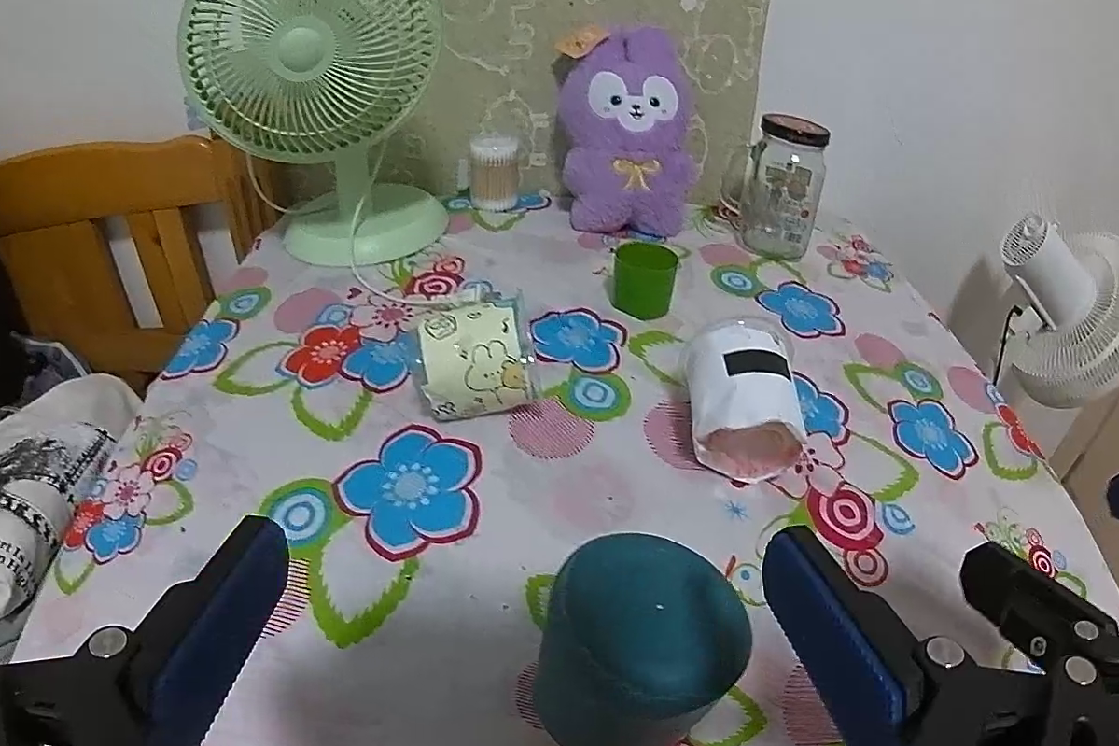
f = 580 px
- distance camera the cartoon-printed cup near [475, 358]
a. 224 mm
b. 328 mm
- b
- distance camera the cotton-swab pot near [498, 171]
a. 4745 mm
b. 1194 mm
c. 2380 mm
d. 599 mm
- d
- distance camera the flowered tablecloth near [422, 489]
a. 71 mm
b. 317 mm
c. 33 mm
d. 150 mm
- b
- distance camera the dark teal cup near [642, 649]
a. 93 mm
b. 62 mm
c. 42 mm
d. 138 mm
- d
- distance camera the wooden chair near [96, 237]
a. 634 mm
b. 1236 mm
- a
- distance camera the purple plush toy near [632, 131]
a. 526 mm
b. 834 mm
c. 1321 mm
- a
